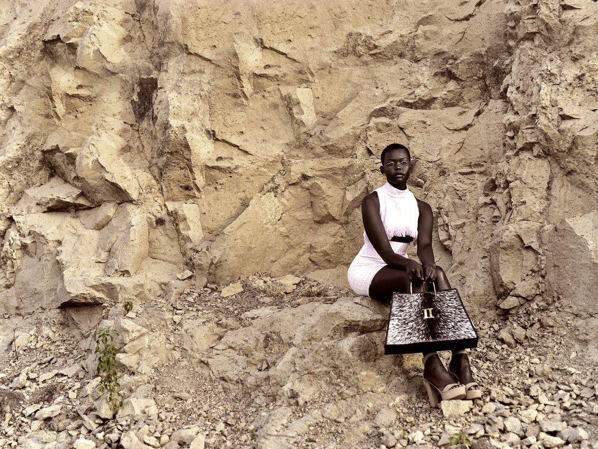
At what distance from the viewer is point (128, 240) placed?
5.32 m

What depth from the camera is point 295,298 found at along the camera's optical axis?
5.16 meters

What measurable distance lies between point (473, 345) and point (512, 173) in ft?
5.64

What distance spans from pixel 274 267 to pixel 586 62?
317 centimetres

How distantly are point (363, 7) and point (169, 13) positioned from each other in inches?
78.7

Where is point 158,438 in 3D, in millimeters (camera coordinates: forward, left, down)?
(3801, 919, 1401)

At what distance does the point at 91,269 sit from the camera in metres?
5.27

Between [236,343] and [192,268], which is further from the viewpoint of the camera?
[192,268]

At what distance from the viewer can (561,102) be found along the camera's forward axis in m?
4.45

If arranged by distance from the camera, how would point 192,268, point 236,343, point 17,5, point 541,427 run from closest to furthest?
point 541,427
point 236,343
point 192,268
point 17,5

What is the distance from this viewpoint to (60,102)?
6.01m

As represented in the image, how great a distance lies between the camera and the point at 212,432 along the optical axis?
3822mm

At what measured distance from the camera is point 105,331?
4587 mm

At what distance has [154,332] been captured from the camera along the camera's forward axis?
4.67m

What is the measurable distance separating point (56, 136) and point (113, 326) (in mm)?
2407

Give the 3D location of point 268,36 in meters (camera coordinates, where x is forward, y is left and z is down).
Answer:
(5.97, 0.32, -1.94)

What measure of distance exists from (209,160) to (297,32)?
1.70 metres

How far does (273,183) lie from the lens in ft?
18.4

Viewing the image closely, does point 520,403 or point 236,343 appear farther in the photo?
point 236,343

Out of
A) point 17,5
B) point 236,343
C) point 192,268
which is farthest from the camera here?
point 17,5

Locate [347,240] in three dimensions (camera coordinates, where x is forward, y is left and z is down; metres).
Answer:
(5.57, -0.47, 0.15)

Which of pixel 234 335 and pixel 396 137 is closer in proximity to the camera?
pixel 234 335

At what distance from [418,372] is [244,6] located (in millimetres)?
4120
